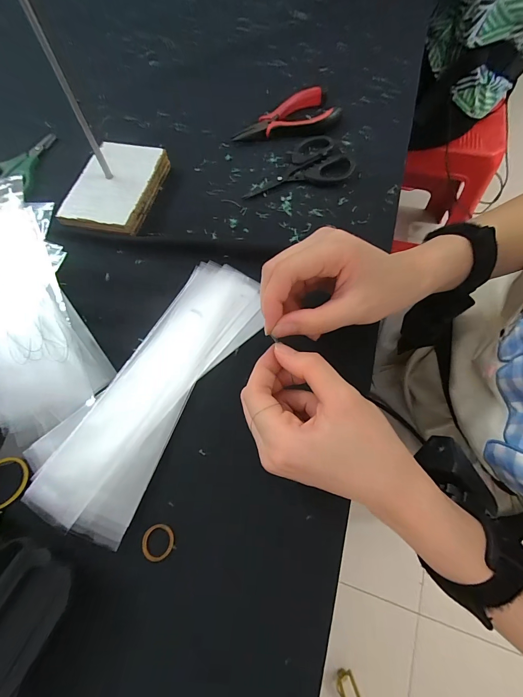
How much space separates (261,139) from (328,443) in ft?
1.050

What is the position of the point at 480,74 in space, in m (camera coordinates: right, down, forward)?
(0.409, -0.510, 0.574)

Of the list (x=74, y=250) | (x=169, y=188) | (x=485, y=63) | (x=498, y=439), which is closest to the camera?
(x=498, y=439)

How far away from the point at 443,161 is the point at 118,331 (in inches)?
35.47

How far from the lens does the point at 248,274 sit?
0.267m

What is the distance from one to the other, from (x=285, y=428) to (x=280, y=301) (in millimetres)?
75

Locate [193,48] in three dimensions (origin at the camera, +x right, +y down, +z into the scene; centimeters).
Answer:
(-9.0, -39.8, 41.0)

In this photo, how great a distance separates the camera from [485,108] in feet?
2.065

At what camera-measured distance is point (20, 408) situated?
0.748 feet

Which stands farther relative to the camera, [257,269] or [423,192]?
[423,192]

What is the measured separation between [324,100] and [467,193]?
68.8cm

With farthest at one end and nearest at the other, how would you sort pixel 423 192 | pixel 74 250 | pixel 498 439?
pixel 423 192 > pixel 74 250 > pixel 498 439

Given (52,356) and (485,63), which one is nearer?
(52,356)

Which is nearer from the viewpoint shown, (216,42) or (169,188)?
(169,188)

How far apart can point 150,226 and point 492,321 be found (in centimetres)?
36.4

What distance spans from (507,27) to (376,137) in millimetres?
456

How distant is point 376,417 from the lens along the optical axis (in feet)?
0.565

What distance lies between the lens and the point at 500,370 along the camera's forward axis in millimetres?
245

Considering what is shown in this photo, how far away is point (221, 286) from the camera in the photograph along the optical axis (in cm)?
26.1

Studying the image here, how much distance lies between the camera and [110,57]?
0.396 metres

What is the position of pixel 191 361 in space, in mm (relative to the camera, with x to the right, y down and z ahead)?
(-54, 10, 238)

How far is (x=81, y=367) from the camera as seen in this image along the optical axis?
0.235 metres

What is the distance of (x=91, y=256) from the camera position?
0.908 feet
